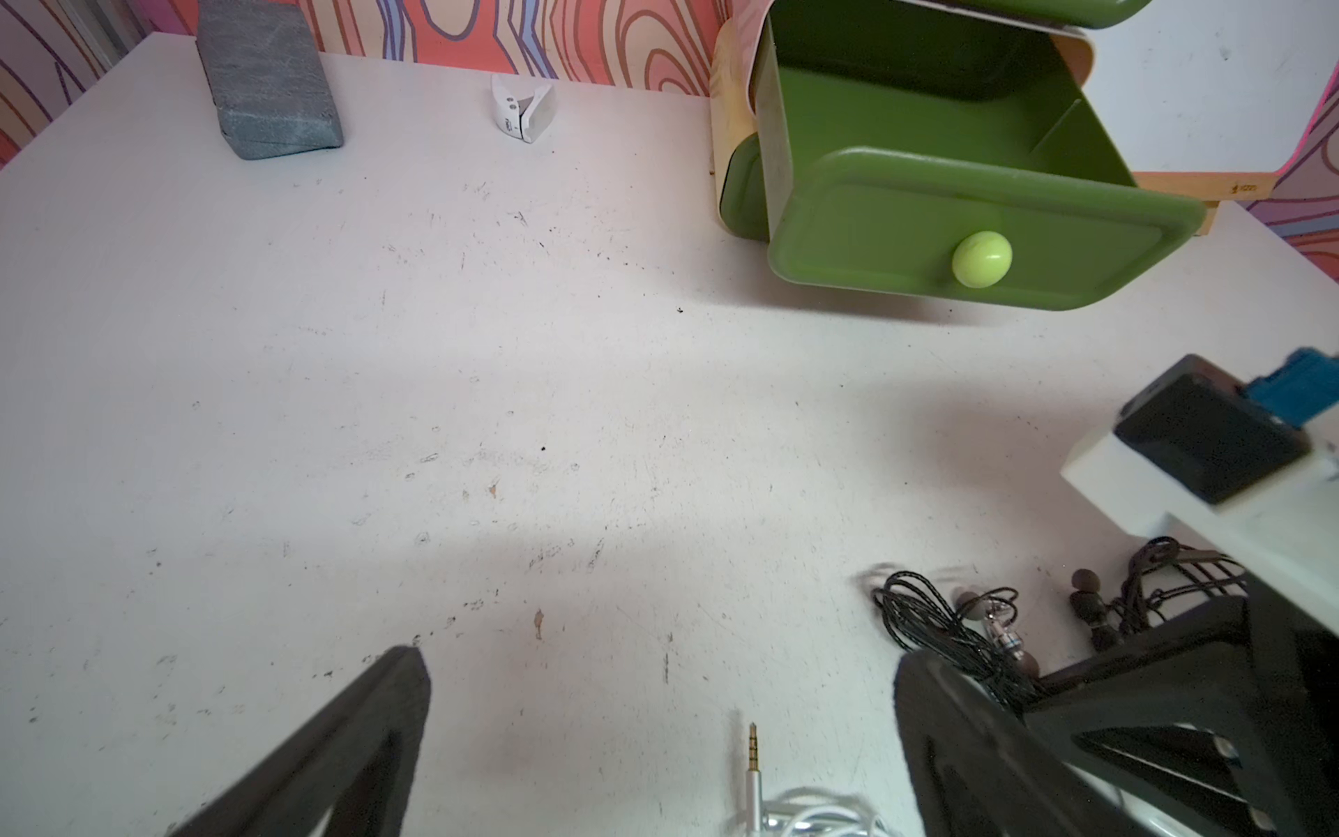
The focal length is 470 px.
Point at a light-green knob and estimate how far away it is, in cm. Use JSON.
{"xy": [983, 257], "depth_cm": 21.5}
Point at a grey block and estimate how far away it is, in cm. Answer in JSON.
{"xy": [253, 42], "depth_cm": 34.1}
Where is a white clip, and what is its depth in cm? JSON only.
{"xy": [523, 117], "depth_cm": 37.4}
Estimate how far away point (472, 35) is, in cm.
44.6
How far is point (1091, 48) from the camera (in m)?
0.272
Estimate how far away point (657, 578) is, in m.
0.213
